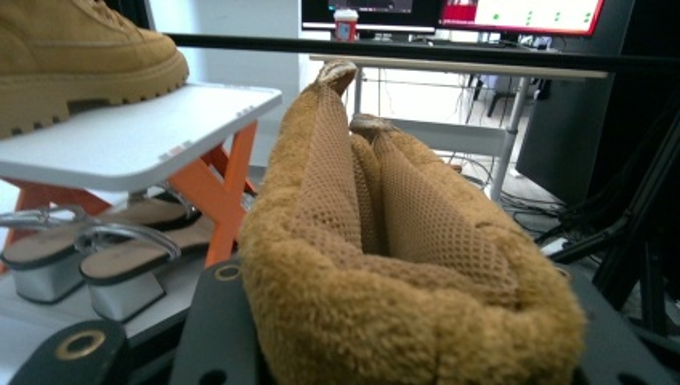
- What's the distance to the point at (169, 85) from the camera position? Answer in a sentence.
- From where the picture was taken, the point at (169, 85) is about 0.4 m away.
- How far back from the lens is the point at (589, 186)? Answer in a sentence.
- From the lens, the point at (589, 186) is about 1.3 m away.
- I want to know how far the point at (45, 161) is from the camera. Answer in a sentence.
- Looking through the camera, the point at (45, 161) is about 0.2 m away.
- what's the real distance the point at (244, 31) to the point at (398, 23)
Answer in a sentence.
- The distance separating the point at (244, 31) and the point at (398, 23) is roughly 0.7 m.
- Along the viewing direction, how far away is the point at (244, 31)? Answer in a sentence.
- The depth of the point at (244, 31) is 1.6 m.
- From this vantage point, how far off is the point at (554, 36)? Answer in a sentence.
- The point at (554, 36) has a depth from the camera of 1.4 m.
